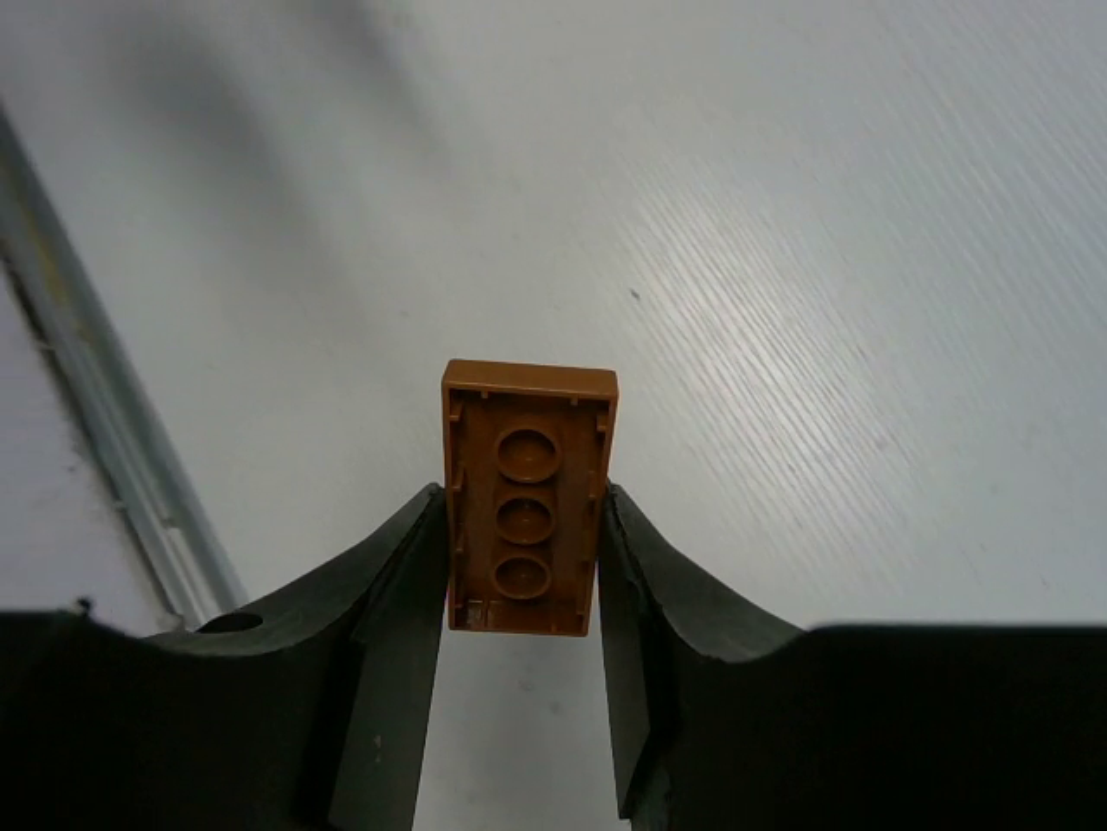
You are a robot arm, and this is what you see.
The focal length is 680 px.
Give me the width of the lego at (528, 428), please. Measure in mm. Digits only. 31
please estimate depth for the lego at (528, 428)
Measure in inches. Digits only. 5.0
